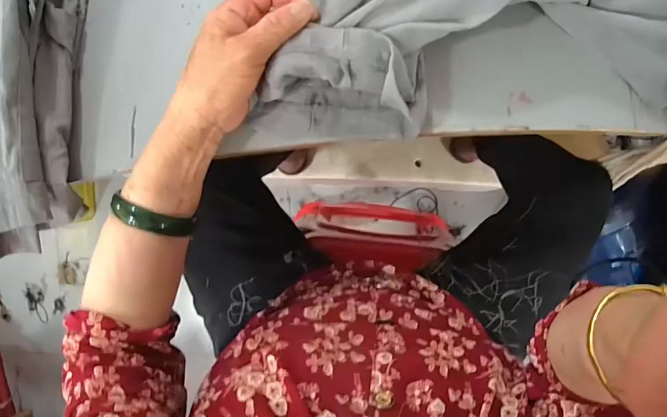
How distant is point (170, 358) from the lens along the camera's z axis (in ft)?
0.983

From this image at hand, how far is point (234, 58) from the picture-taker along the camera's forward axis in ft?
0.792

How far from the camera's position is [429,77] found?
0.306 metres

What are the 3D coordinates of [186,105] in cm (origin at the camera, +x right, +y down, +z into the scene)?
(-9.4, -6.7, 25.0)

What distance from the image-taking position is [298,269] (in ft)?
1.557

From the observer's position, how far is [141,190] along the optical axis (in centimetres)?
26.6

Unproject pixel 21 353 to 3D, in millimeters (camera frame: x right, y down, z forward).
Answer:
(-1196, 503, 1173)

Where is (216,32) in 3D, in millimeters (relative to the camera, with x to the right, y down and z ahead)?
(-76, -113, 243)

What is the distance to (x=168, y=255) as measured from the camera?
287 mm

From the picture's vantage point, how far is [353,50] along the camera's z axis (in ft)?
0.848

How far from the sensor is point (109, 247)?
0.266 metres

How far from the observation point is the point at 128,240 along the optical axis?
26.2 cm
